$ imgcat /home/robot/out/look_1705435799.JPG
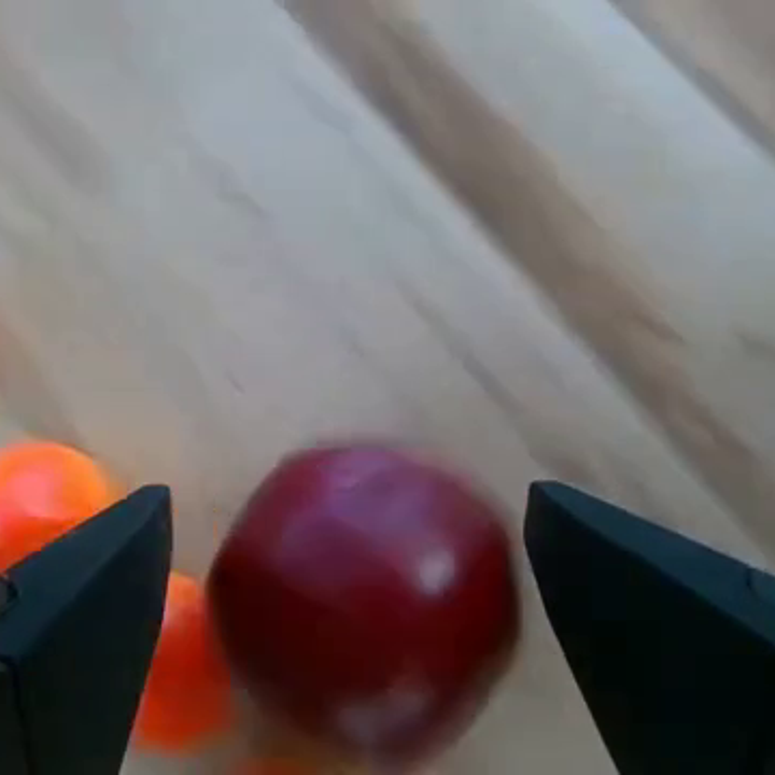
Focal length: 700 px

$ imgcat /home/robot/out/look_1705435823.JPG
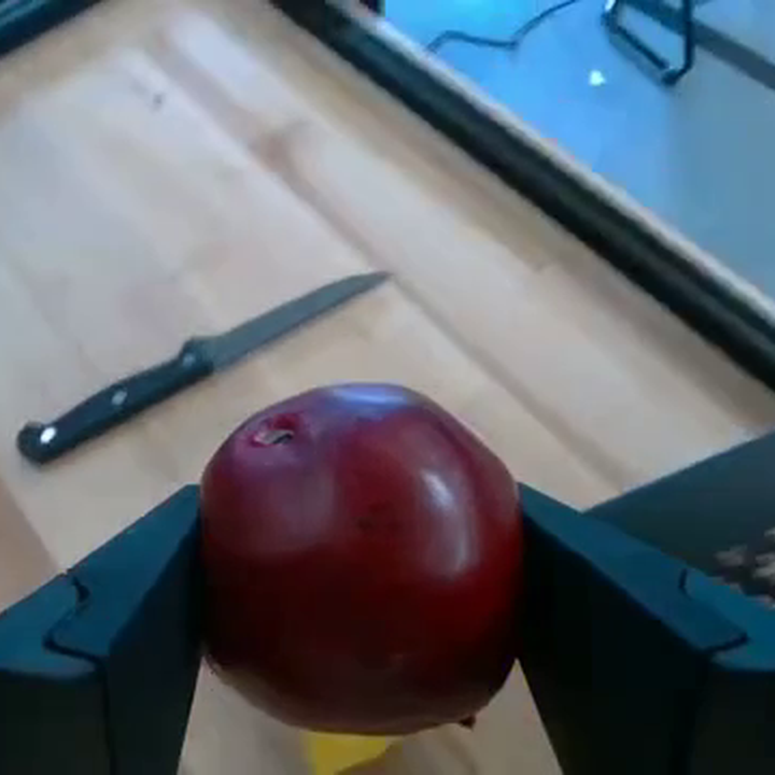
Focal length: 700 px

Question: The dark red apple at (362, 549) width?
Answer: 4.0 cm

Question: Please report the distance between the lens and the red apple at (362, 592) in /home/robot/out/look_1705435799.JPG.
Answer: 9.7 cm

